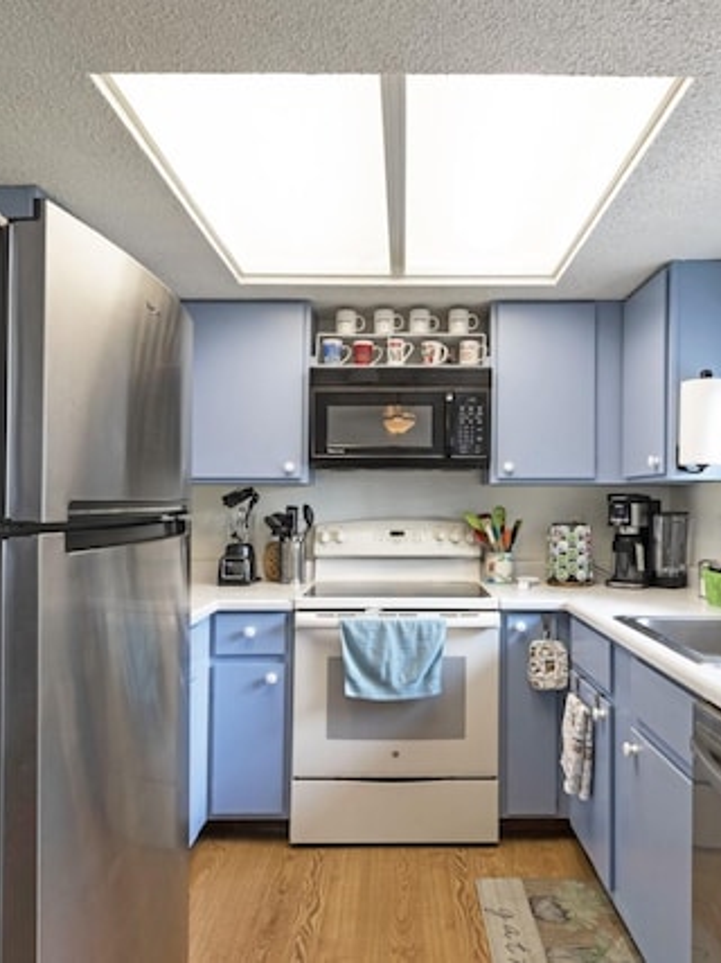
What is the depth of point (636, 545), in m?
2.816
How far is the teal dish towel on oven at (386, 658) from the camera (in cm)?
237.3
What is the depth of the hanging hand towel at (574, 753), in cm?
218.4
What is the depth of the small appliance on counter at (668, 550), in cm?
277.0
